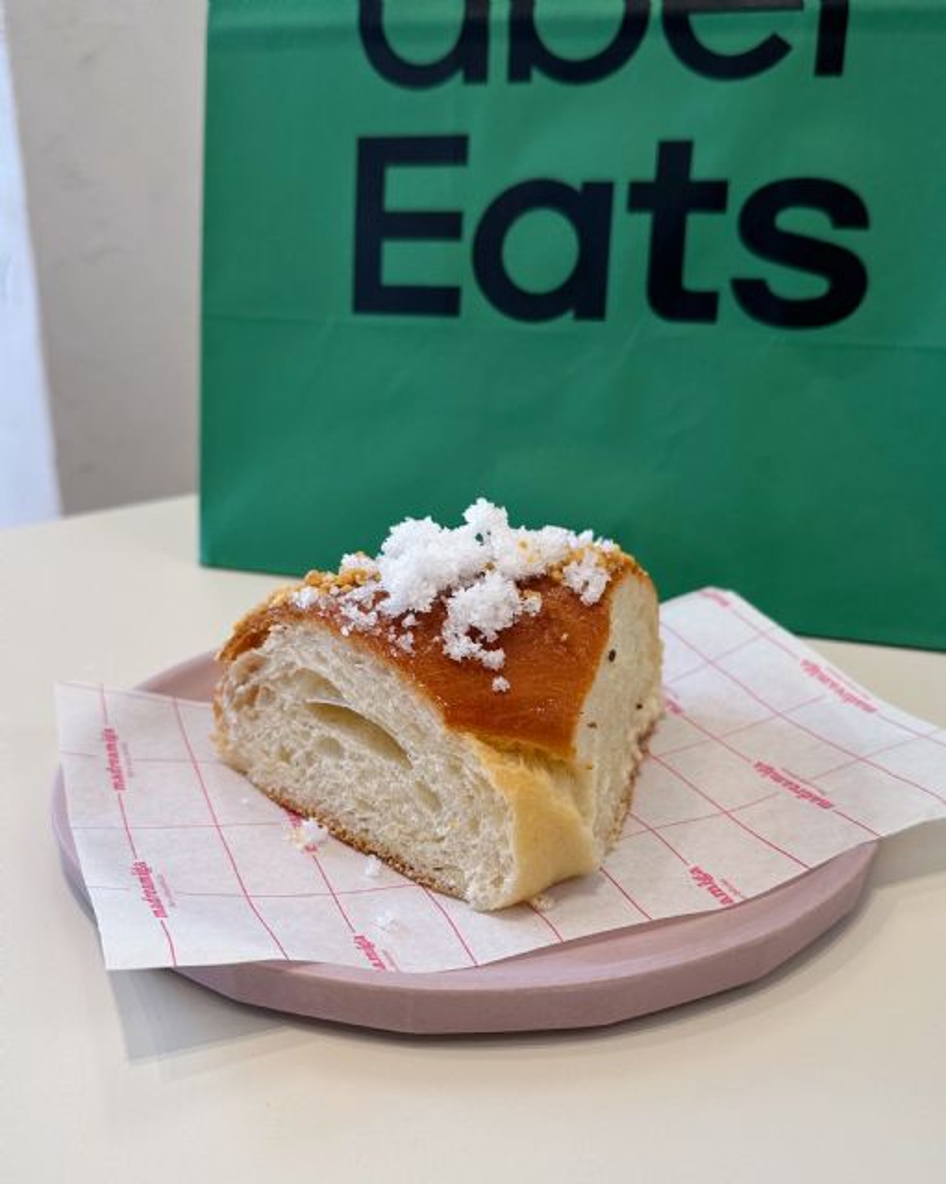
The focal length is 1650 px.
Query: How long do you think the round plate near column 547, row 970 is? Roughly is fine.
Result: Approx. 17 cm
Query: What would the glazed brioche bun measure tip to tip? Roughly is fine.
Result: Approx. 11 cm
